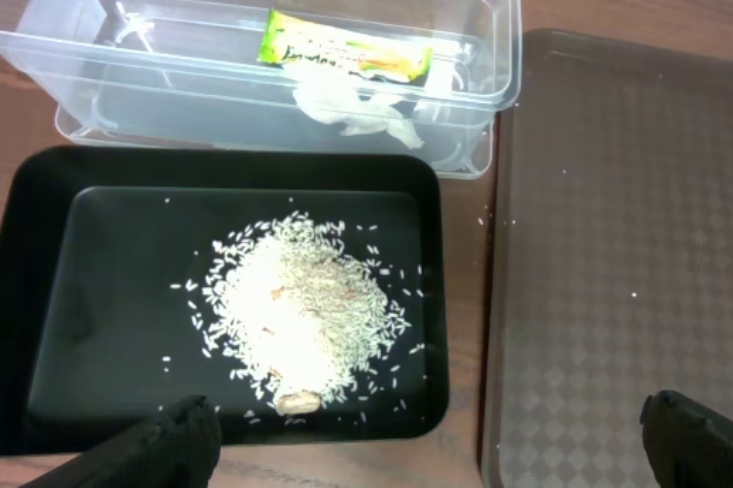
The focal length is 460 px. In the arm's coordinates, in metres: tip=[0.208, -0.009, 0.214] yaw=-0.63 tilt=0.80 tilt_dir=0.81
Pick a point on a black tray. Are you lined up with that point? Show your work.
Black tray: at (115, 214)
Where the gripper would land if lowered straight down: (379, 416)
Gap right in the image ~ -0.193 m
Gap up in the image ~ 0.133 m
Image right, in the arm's axes = (cos(yaw), sin(yaw)) = (cos(-0.63), sin(-0.63)) = (0.808, -0.589)
Image up, in the arm's axes = (-sin(yaw), cos(yaw)) = (0.589, 0.808)
Move = gap right * image right + gap up * image up = -0.193 * (0.808, -0.589) + 0.133 * (0.589, 0.808) = (-0.078, 0.221) m
Target = tip + move = (0.208, -0.009) + (-0.078, 0.221) = (0.130, 0.212) m
Distance to move = sqrt((-0.078)**2 + 0.221**2) = 0.234 m
Lined up (within 0.02 m)? 0.234 >= 0.02, so no
